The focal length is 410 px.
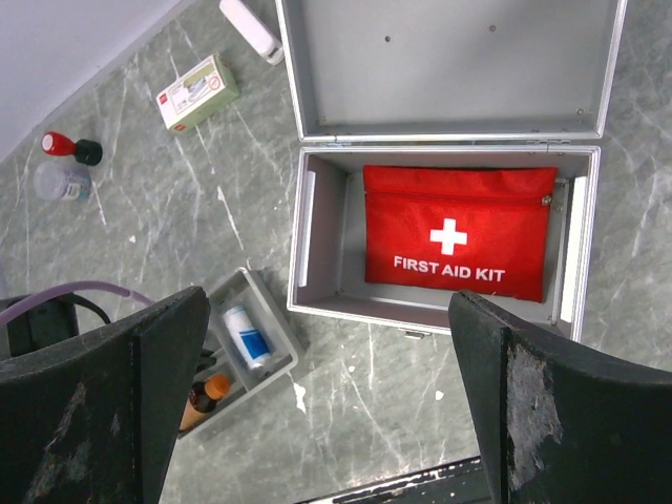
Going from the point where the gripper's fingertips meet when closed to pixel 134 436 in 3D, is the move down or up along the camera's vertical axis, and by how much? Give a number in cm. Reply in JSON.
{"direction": "down", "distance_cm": 2.7}

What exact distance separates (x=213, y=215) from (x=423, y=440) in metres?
0.40

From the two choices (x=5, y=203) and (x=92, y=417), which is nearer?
(x=92, y=417)

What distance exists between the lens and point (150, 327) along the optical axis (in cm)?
10.3

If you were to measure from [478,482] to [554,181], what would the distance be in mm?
328

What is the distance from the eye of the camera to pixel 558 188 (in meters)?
0.40

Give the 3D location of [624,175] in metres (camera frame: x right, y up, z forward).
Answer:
(0.275, 0.072, 0.400)

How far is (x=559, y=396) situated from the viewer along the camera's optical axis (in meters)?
0.08

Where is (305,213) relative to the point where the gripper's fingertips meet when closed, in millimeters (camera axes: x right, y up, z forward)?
(-35, 52, 257)

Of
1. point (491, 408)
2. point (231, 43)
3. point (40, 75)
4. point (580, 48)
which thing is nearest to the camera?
point (491, 408)

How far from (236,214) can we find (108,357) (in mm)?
498

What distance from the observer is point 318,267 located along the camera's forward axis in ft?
1.44

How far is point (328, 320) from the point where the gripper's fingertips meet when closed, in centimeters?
37.2

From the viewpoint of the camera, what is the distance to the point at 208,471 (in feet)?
1.90

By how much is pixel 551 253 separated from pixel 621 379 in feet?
1.24

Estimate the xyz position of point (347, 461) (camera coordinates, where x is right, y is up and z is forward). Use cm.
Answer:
(0.4, -26.0, 50.3)

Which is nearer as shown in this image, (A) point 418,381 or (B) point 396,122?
(B) point 396,122

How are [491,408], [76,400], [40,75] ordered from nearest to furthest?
[76,400]
[491,408]
[40,75]

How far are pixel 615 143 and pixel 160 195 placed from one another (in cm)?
58.7

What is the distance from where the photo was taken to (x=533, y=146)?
0.32 metres

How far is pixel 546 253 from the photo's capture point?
40.7 cm

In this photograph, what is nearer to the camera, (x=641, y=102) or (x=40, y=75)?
(x=641, y=102)

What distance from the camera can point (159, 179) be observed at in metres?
0.62

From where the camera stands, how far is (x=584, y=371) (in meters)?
0.07

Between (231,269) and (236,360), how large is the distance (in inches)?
4.87

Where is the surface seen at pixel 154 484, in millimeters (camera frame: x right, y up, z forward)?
(-49, -61, 106)

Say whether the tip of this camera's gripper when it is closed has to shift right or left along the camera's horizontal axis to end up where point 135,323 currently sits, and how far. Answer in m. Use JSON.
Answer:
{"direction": "left", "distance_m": 0.049}
